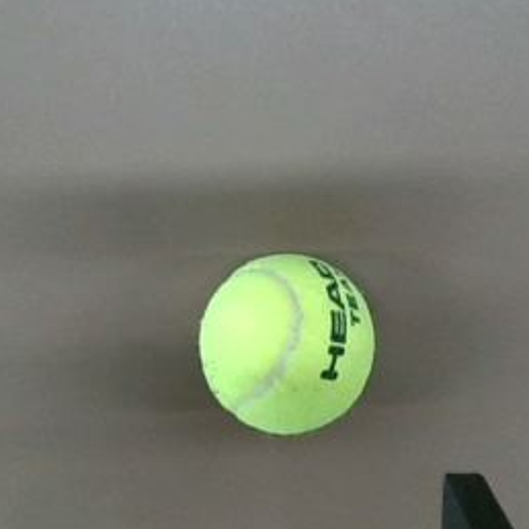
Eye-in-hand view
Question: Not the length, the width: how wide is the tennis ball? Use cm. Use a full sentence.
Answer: The real width of the tennis ball is roughly 6.4cm.

